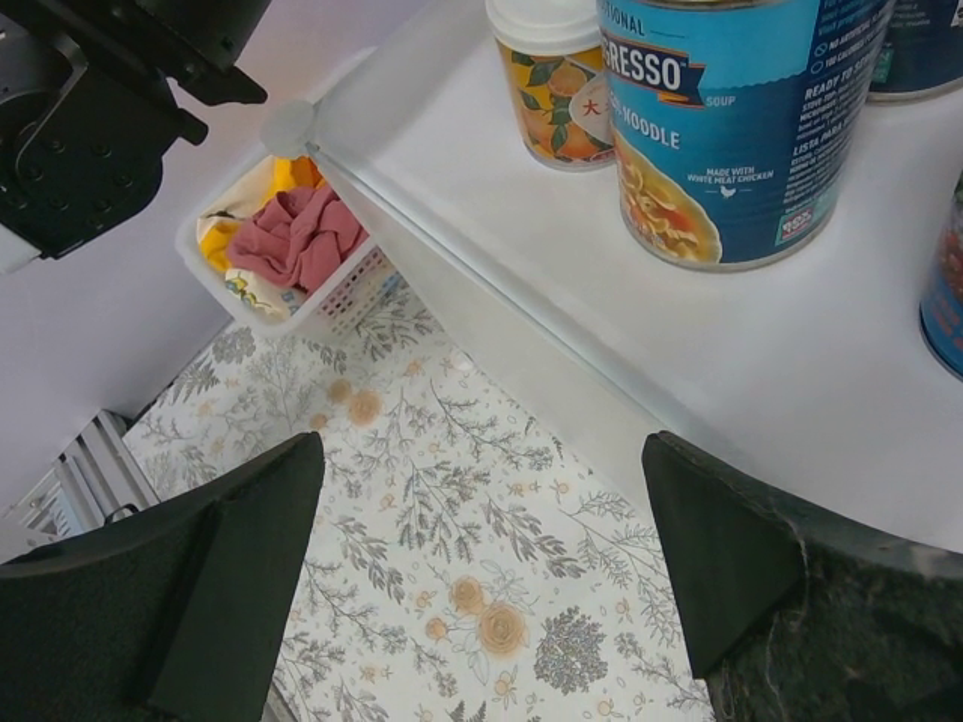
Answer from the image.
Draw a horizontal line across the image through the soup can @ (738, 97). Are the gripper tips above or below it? below
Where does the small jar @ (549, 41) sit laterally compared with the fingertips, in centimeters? right by 2.3 centimeters
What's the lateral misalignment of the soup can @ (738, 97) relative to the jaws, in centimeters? right by 6.9 centimeters
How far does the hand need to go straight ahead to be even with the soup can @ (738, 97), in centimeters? 7.8 centimeters
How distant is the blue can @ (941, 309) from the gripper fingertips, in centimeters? 14.8 centimeters
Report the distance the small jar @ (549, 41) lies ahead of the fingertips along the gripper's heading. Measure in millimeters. 147 millimeters
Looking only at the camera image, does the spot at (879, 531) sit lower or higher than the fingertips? lower
